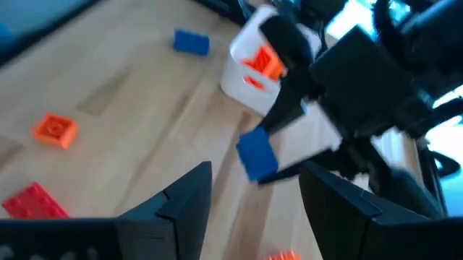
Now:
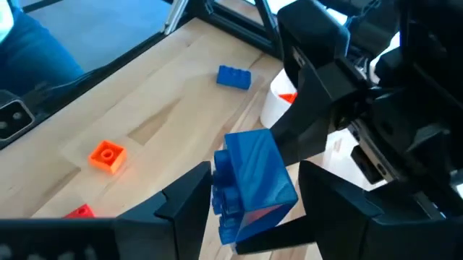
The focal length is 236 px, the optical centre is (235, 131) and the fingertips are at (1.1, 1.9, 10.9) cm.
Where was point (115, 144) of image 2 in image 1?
[63, 117]
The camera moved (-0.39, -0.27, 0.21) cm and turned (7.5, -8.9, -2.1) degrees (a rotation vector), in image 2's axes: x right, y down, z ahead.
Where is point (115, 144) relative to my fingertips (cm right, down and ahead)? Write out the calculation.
Same point in image 1: (63, 117)
Lens distortion: small
Without the rotation = (63, 117) rotated by (-7.5, 8.9, 2.1) degrees = (114, 143)
Disparity in x = 114 - 115 = -1 px, too small to triangulate
Depth by eye ≈ 30.9 cm
Right of the camera ≈ -15.9 cm
Down from the camera ≈ 1.8 cm
Offset = (right, down, depth) - fingertips = (-15.9, 1.8, 30.9) - (1.1, 1.9, 10.9) = (-17.0, -0.1, 20.0) cm
Between the fingers? no
